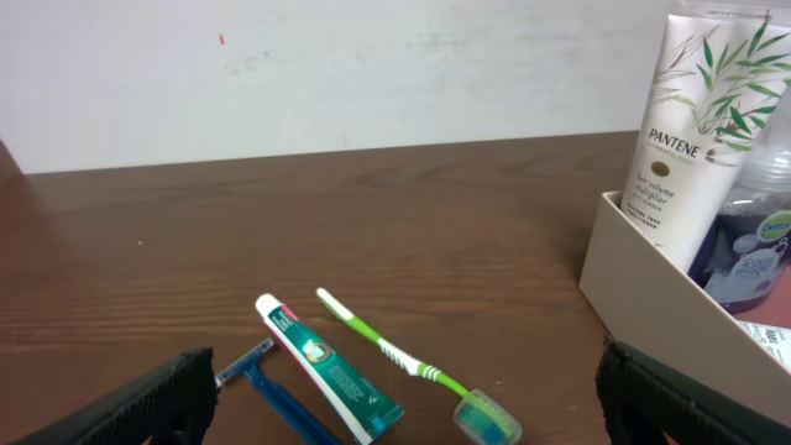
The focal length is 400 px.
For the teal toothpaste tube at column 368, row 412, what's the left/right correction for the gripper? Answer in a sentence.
The lateral shift required before the jaws line up with the teal toothpaste tube at column 368, row 412 is 1.7 cm to the left.
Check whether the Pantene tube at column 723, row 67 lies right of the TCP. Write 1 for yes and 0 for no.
1
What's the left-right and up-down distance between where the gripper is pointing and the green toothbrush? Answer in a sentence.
The planar move that aligns the end effector with the green toothbrush is 5.4 cm to the right and 13.7 cm down.
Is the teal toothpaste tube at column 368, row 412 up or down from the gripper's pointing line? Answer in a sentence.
To aim directly at the teal toothpaste tube at column 368, row 412, the end effector must shift, in its own frame, down.
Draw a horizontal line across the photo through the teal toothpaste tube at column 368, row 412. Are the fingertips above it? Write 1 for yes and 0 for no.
1.
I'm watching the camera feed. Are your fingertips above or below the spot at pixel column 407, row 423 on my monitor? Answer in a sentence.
In the shot, the fingertips are above the spot at pixel column 407, row 423.
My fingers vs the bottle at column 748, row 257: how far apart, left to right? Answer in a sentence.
Laterally, the bottle at column 748, row 257 lies away from the gripper tips by 23.5 cm to the right.
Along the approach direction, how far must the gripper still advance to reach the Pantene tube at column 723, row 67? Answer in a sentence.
Counting only the direction the gripper points, the Pantene tube at column 723, row 67 is ahead of the jaw tips by 14.0 cm.
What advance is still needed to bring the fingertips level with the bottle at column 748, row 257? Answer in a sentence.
The along-axis distance from the fingertips to the bottle at column 748, row 257 works out to 15.9 cm.
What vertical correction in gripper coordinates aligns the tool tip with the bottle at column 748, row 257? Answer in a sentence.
For the arm to point straight at the bottle at column 748, row 257, its up/down shift in the gripper's frame is 6.5 cm down.
